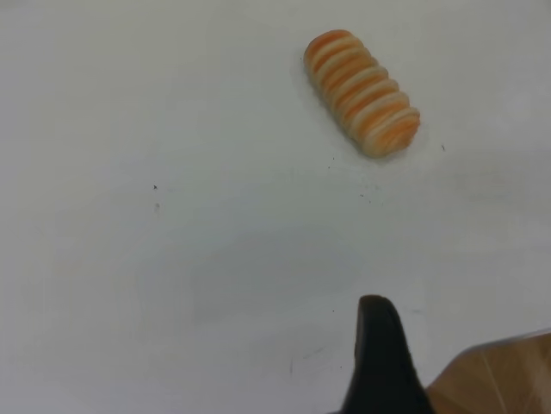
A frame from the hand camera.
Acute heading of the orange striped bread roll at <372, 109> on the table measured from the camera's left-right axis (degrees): 63°
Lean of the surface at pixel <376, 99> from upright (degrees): 83°
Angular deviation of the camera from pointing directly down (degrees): 28°
